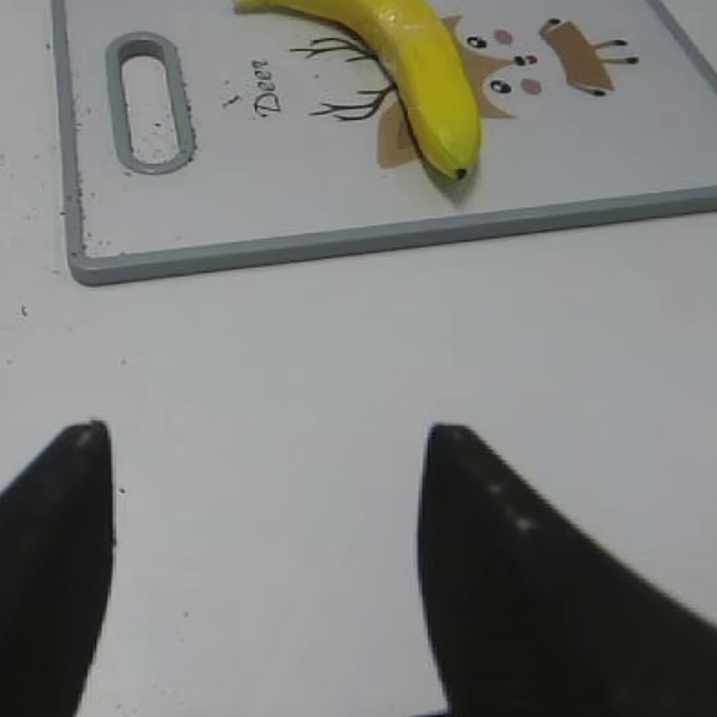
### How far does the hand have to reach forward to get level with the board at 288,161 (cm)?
about 34.3 centimeters

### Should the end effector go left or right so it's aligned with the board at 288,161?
right

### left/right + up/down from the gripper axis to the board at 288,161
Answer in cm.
right by 1.6 centimeters / down by 4.2 centimeters

